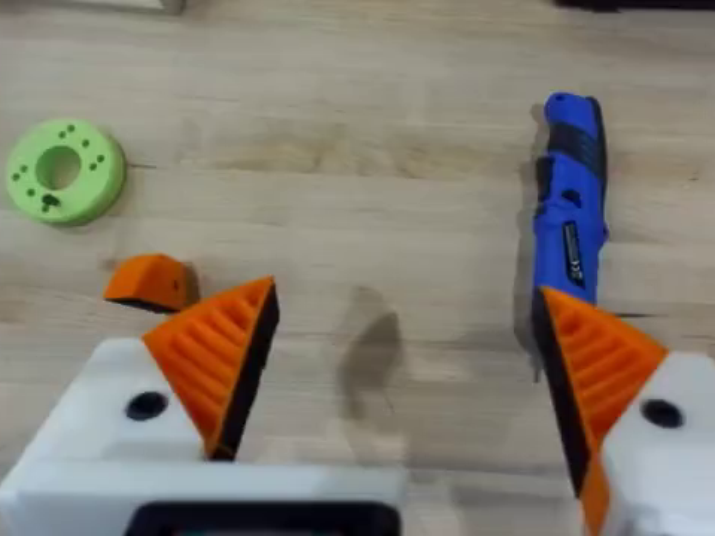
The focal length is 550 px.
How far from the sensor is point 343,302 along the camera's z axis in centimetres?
43.3

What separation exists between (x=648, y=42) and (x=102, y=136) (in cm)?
46.8

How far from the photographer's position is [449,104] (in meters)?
0.46

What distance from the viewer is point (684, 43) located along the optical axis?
453 millimetres

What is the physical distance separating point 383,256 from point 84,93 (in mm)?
299

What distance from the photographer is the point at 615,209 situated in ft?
1.41

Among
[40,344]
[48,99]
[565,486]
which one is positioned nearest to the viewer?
[565,486]

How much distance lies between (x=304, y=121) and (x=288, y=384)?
0.22 metres

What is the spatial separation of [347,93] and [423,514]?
343mm

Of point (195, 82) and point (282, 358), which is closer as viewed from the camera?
point (282, 358)

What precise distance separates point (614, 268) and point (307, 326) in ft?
0.81

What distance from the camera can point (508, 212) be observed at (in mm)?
436

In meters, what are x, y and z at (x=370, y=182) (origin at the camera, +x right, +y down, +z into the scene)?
(0.011, -0.071, 0.450)

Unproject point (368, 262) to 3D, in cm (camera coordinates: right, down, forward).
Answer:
(0.9, -0.4, 43.7)

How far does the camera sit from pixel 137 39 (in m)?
0.49

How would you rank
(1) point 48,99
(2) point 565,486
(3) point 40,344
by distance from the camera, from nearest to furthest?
(2) point 565,486 < (3) point 40,344 < (1) point 48,99

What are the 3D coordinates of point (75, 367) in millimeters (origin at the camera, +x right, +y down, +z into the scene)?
(-219, 77, 440)

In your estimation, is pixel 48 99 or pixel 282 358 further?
pixel 48 99

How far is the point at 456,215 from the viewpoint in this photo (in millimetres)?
439

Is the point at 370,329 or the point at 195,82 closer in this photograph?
the point at 370,329

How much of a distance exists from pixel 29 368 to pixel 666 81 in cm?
57.2

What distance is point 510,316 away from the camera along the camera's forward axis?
1.381 ft

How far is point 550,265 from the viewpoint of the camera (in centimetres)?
38.7
